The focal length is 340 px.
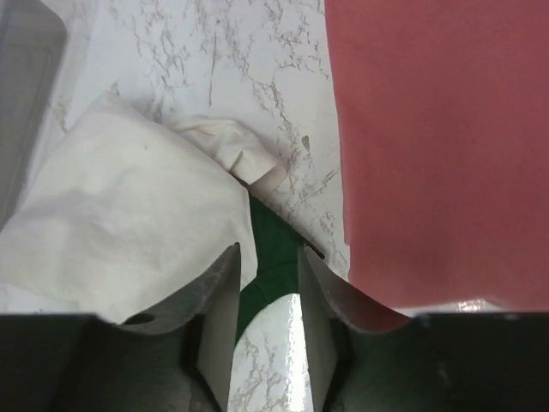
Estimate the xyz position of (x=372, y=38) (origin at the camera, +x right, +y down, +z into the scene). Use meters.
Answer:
(0.056, -0.094, 0.186)

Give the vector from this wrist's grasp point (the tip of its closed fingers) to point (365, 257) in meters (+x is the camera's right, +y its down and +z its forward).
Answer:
(0.053, 0.007, 0.034)

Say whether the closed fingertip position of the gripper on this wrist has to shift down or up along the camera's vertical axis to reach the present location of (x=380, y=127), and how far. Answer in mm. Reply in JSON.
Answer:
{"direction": "up", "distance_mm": 64}

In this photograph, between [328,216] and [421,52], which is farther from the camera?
[328,216]

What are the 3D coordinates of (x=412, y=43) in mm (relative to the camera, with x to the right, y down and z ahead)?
(74, -87, 177)

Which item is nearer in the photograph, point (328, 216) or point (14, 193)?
point (328, 216)

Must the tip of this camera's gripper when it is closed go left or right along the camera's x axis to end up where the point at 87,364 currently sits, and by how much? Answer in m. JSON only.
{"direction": "left", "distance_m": 0.016}

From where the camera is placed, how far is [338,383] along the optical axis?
0.060 meters

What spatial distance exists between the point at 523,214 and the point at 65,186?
40.4 cm

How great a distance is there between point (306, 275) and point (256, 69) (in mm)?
276

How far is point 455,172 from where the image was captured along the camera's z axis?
0.536 feet

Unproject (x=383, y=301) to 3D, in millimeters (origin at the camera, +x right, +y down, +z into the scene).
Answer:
(62, 53, 186)

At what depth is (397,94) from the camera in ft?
0.589

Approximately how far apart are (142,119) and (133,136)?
0.020 metres

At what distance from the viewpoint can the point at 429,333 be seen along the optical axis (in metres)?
0.033

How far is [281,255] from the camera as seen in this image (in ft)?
0.933

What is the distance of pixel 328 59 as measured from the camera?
30.3 cm

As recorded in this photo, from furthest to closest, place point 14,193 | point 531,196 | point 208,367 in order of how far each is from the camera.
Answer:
point 14,193 > point 531,196 > point 208,367

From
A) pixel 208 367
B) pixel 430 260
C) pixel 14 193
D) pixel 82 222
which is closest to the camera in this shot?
pixel 208 367

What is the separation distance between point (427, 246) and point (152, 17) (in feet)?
1.378

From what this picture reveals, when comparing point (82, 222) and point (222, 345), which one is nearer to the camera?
point (222, 345)

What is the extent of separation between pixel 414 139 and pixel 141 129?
25.6 cm

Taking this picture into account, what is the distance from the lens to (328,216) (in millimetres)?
284

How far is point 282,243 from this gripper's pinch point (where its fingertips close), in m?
0.135

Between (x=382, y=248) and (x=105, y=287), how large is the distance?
0.798 feet

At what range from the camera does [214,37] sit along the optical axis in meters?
0.365

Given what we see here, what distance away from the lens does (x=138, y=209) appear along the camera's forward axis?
1.043 ft
